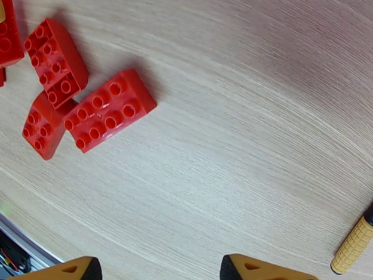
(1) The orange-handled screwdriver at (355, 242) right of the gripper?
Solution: yes
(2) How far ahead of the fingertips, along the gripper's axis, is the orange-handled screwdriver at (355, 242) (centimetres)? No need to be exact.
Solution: roughly 3 cm
